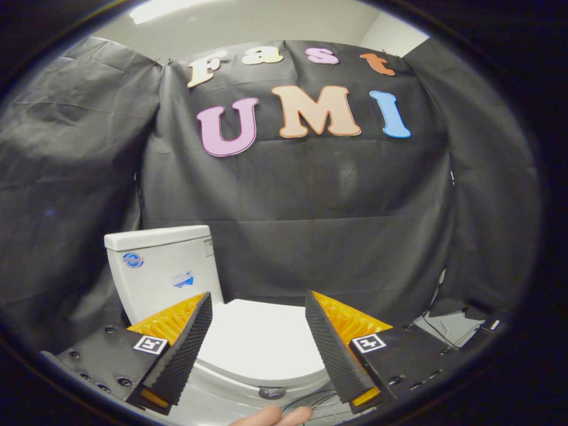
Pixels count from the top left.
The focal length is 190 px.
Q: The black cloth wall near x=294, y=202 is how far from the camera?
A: ~75.8 centimetres
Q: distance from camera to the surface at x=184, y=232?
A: ~51.8 centimetres
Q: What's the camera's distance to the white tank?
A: ~42.1 centimetres
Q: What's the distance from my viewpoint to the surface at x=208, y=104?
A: ~72.4 centimetres
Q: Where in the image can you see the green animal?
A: not found
